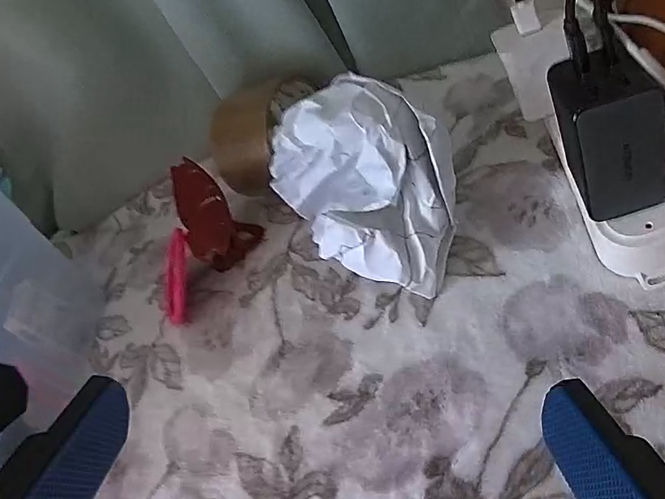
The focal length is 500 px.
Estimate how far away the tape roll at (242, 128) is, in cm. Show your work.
Actual span ≈ 8.1 cm
Opposite edges: (226, 183), (274, 79)
Apparent span = √((274 − 226)² + (183 − 79)²) = 115 px
Distance = focal length × actual span / apparent span = 500 × 8.1 / 115 = 35.2 cm
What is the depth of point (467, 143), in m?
0.322
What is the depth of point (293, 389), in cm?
26.6
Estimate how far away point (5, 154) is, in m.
0.461
